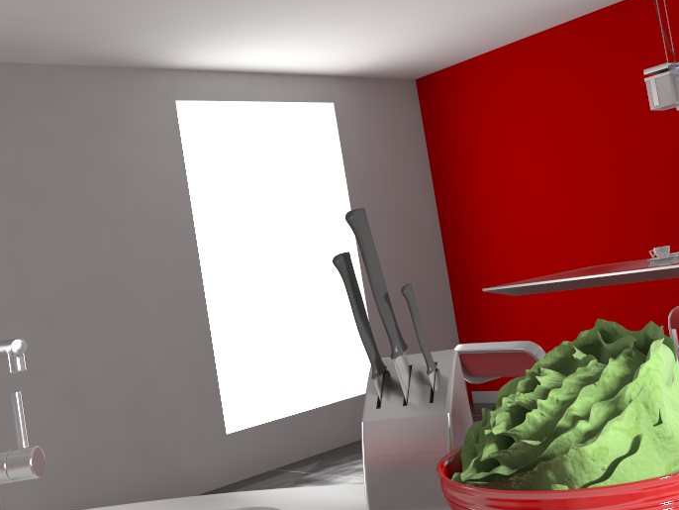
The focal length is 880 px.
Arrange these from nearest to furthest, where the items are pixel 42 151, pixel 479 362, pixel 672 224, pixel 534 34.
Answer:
pixel 479 362, pixel 42 151, pixel 672 224, pixel 534 34

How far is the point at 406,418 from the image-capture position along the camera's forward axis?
0.83 metres

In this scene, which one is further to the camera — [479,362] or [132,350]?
[132,350]

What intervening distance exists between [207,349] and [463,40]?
2669 millimetres

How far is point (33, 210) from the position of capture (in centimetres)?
489

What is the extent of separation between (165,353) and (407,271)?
210 centimetres

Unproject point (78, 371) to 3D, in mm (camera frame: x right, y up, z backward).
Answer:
(-1435, -642, -4951)

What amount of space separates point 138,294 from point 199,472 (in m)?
1.13

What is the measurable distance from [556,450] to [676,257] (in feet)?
10.2

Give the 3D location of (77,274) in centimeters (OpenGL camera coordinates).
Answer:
(-146, -11, -501)

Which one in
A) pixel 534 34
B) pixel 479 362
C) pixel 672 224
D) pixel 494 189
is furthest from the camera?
pixel 494 189

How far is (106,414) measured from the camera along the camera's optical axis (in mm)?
5025

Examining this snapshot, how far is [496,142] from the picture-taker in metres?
6.41

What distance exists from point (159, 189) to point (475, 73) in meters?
2.56

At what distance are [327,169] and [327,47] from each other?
3.84 feet

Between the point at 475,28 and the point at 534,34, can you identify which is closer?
the point at 475,28

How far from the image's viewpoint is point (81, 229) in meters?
5.06

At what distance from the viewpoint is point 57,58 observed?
497cm

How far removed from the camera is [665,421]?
0.57 meters

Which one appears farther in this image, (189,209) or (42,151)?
(189,209)

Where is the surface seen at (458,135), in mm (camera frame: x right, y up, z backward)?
(917, 920, -6680)

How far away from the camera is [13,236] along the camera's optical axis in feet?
15.8

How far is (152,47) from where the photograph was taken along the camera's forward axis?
5.01 meters
